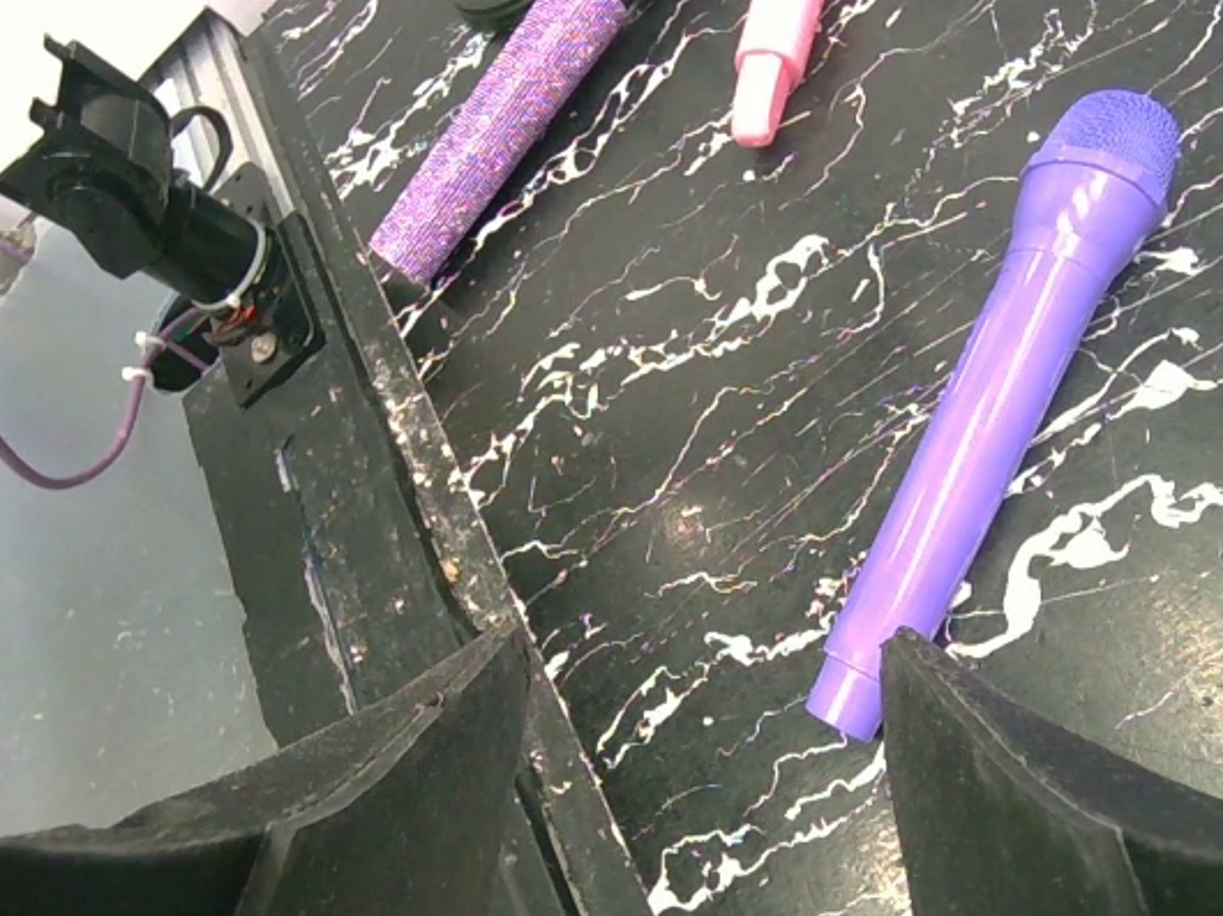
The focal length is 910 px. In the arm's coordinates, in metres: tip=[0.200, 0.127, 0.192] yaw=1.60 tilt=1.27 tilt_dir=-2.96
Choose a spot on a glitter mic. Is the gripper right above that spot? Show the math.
Glitter mic: pixel (578, 14)
Going straight down, the gripper lands at: (942, 770)
Offset right in the image ~ -0.140 m
Offset up in the image ~ 0.375 m
Image right, in the arm's axes = (cos(yaw), sin(yaw)) = (cos(1.60), sin(1.60)) = (-0.029, 1.000)
Image up, in the arm's axes = (-sin(yaw), cos(yaw)) = (-1.000, -0.029)
Move = offset right * image right + offset up * image up = -0.140 * (-0.029, 1.000) + 0.375 * (-1.000, -0.029) = (-0.371, -0.151) m
Target = tip + move = (0.200, 0.127) + (-0.371, -0.151) = (-0.171, -0.024) m
Length of the move = sqrt((-0.371)**2 + (-0.151)**2) = 0.401 m
Lined up (within 0.02 m)? 0.401 >= 0.02, so no
